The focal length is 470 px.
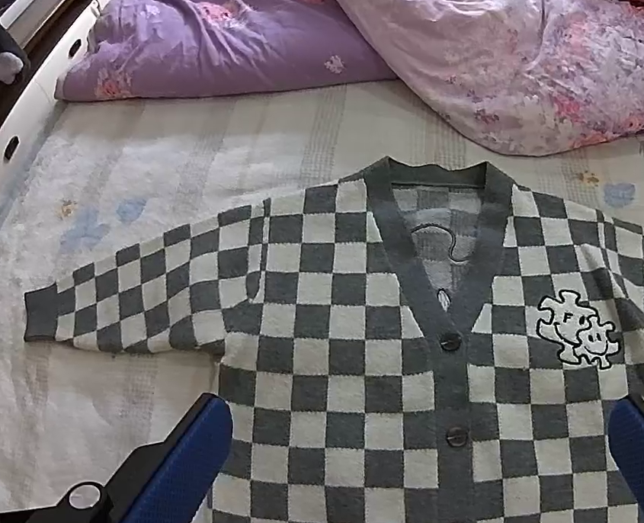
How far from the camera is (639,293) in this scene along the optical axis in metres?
0.57

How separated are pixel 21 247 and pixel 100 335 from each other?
1.033 ft

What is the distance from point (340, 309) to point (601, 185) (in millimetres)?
492

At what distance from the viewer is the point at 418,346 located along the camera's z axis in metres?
0.59

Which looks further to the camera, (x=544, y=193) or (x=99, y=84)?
(x=99, y=84)

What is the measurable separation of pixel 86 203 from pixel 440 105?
0.69 m

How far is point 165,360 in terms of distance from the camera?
64.5 centimetres

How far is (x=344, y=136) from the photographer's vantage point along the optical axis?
2.654 ft

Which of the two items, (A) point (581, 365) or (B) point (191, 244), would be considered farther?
(B) point (191, 244)

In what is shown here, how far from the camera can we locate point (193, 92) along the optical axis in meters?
0.91

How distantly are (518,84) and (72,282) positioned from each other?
33.12 inches

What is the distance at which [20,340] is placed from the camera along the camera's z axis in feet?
2.29

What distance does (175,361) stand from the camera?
642 millimetres

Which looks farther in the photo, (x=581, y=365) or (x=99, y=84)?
(x=99, y=84)

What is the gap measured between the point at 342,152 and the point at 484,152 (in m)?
0.24

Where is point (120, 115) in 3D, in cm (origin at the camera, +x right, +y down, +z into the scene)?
(-46.0, -31.6, 94.0)

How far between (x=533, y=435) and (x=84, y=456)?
622 millimetres

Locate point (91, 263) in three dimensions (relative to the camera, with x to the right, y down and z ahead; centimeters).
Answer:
(-40.6, 0.1, 75.0)

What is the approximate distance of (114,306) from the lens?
0.70m

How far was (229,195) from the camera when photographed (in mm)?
779

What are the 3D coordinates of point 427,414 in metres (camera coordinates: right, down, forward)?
(0.125, 0.188, 0.543)
